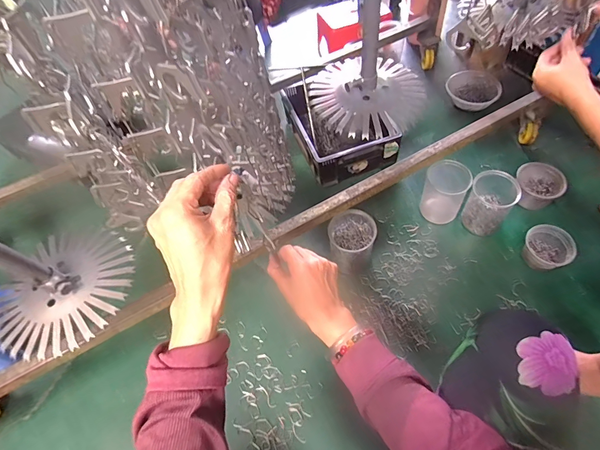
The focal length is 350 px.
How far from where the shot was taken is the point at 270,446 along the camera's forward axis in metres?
0.660

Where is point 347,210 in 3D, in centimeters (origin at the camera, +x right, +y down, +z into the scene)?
(11.0, -3.2, 77.0)

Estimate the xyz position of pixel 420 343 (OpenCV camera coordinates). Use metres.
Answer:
(0.257, 0.253, 0.717)

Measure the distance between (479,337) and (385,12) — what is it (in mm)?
1213

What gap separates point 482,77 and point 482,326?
3.309 ft

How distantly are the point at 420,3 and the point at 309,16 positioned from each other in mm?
450

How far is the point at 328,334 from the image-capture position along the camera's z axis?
0.423 metres

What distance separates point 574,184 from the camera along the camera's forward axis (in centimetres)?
97.1

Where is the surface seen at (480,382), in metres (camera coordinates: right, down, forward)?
(0.188, 0.164, 0.346)

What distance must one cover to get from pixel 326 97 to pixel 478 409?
488 mm

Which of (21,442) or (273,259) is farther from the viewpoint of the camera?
(21,442)

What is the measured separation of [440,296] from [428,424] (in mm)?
477

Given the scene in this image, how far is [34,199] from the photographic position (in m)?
1.101

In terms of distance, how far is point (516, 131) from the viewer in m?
0.985

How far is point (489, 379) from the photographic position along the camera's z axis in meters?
0.336

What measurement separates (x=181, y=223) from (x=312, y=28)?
1318mm

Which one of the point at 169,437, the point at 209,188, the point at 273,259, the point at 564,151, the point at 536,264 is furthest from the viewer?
the point at 564,151

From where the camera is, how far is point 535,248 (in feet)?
2.515

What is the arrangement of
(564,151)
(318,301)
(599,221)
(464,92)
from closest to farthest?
(318,301)
(599,221)
(564,151)
(464,92)

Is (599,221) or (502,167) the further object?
(502,167)

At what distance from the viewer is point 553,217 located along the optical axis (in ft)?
2.798

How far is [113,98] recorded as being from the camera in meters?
0.322
